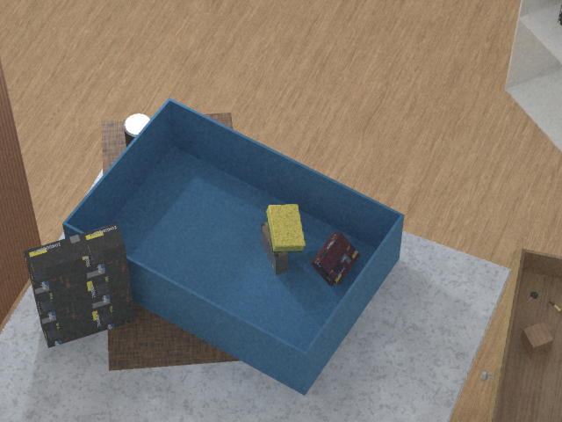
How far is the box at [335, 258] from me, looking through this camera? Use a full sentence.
The box at [335, 258] appears at a camera distance of 343 cm.
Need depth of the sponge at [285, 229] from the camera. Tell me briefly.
The depth of the sponge at [285, 229] is 342 cm.
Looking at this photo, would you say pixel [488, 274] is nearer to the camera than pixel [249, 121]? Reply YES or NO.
YES
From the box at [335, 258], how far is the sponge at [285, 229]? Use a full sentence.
A straight line from the box at [335, 258] to the sponge at [285, 229] would be 13 cm long.
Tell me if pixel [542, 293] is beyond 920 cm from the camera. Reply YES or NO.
NO
